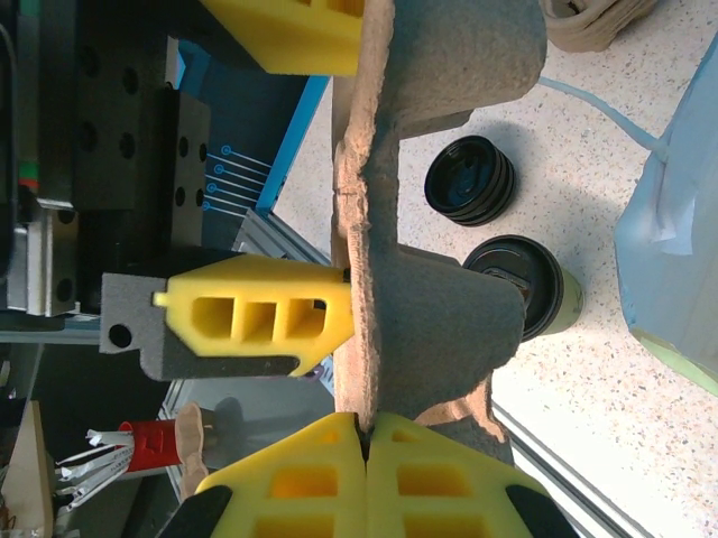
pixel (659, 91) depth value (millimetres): 397
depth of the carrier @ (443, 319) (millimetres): 99
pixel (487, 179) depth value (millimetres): 439
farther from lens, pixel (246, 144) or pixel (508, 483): pixel (246, 144)
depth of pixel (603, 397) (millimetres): 393
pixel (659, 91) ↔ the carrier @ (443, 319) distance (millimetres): 430
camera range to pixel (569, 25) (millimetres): 379
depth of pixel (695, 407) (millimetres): 347
